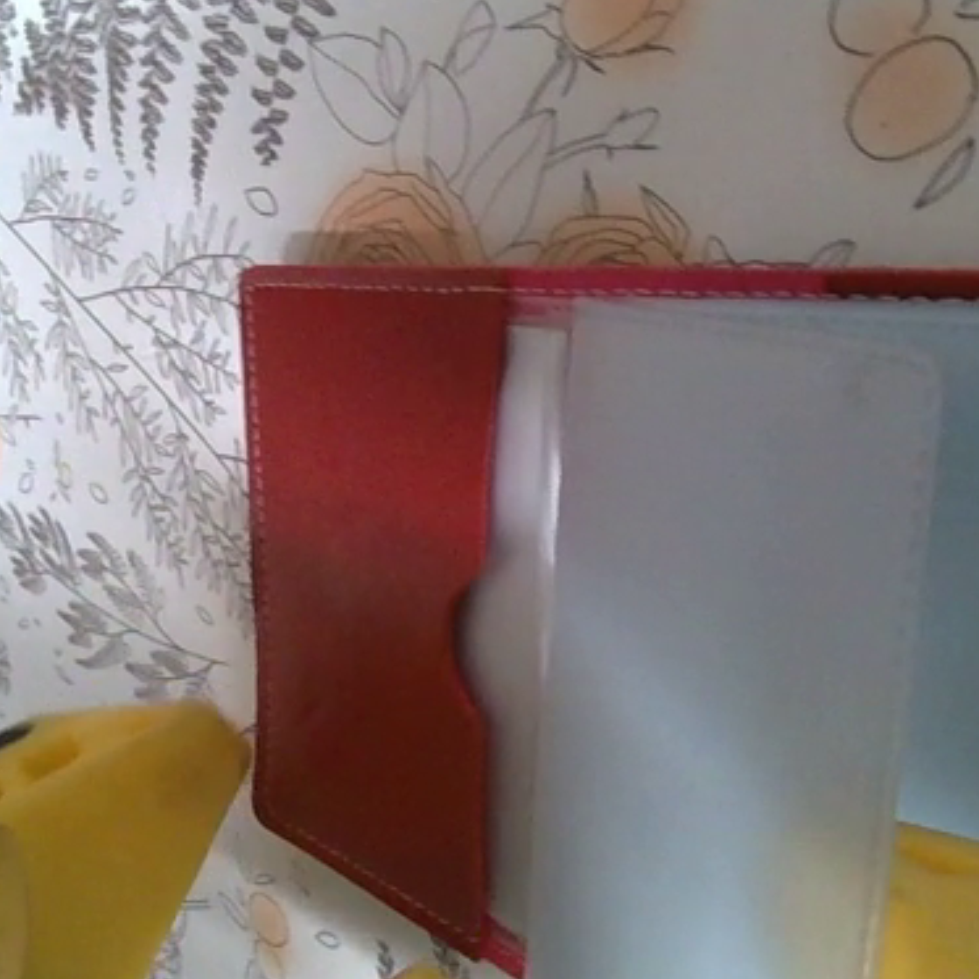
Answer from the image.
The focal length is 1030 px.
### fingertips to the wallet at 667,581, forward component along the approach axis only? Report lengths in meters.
It's 0.019 m.

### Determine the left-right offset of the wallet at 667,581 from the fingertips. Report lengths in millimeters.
Just about 26 mm to the right.

